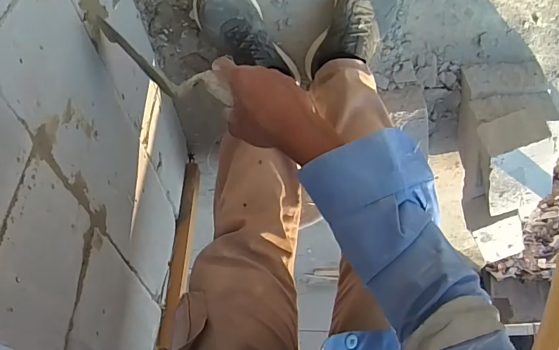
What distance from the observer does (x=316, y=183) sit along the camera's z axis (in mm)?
416

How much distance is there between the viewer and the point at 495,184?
74.0 centimetres

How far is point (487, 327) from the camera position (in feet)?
0.937

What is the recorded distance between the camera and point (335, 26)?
2.250 ft

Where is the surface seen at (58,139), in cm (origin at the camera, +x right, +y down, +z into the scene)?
(-23.7, -4.2, 42.6)

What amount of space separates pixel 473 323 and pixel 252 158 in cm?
42.9

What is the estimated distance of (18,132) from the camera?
0.350 m

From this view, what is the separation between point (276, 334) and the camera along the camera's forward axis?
0.511 meters

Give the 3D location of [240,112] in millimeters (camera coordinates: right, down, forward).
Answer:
(-41, -66, 460)

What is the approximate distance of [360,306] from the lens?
0.505 m

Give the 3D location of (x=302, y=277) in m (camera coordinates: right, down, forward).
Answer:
(0.095, 0.367, 1.561)

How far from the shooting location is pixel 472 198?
922 millimetres

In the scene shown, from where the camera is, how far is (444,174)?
1098 millimetres
